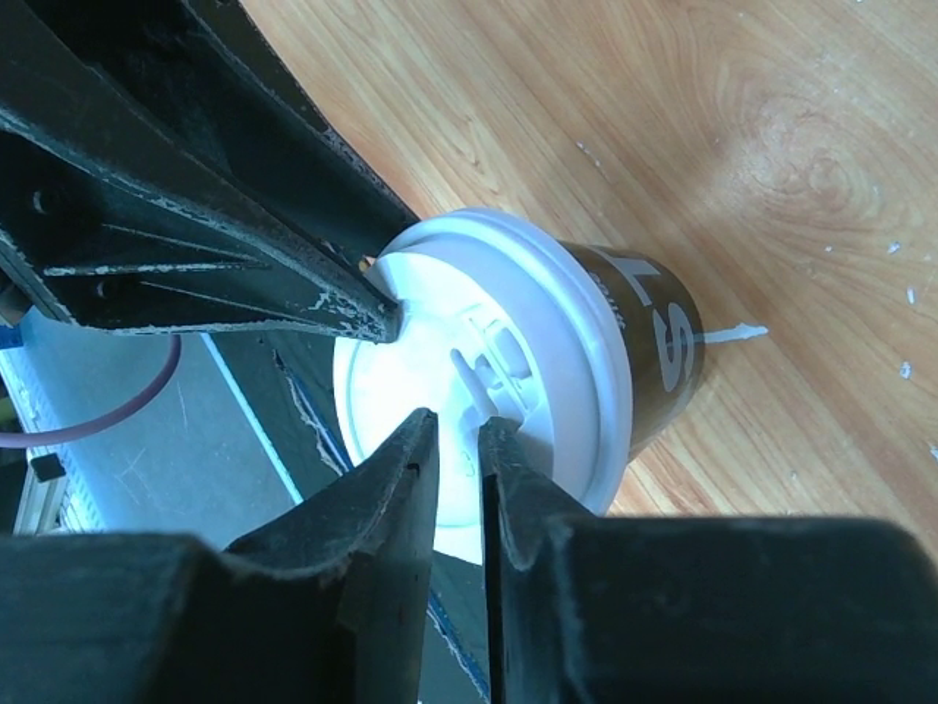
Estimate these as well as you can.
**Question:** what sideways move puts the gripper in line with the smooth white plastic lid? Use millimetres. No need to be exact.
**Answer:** Right by 11 millimetres

